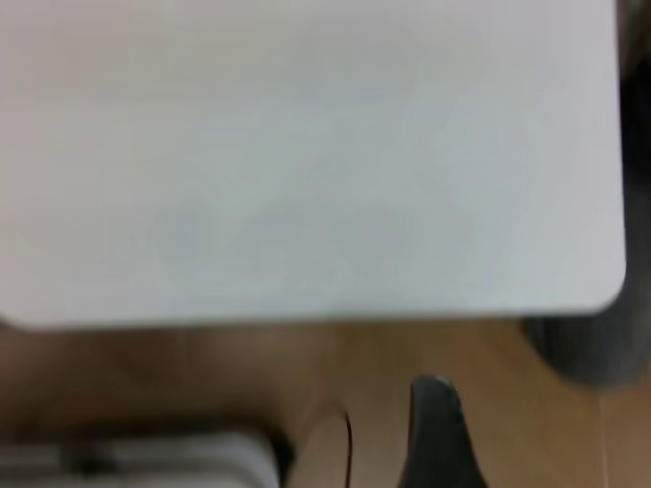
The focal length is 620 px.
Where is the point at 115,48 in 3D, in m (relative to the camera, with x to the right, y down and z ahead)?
(-0.133, -0.131, 0.406)

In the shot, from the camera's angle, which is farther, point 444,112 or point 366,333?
point 366,333

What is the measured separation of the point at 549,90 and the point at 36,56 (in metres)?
0.34

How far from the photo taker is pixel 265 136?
410 mm

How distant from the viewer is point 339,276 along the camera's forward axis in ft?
1.34

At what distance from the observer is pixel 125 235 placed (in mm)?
402

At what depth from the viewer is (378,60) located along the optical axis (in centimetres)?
41.7

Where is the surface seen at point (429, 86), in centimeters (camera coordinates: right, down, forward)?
(7.4, -11.0, 41.8)

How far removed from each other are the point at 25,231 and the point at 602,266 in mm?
379

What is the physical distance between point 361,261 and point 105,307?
168mm

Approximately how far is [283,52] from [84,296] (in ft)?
0.67

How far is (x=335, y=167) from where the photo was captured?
41.2 centimetres

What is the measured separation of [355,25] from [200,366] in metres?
0.28

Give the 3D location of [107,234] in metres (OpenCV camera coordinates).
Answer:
(-0.137, -0.010, 0.402)

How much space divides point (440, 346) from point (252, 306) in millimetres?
171

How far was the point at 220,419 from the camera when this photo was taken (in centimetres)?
48.0

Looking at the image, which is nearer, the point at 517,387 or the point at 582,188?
the point at 582,188

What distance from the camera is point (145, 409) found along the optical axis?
480 mm

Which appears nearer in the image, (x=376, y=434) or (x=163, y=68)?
(x=163, y=68)

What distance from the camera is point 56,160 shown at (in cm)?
40.2

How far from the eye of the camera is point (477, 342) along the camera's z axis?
495 mm
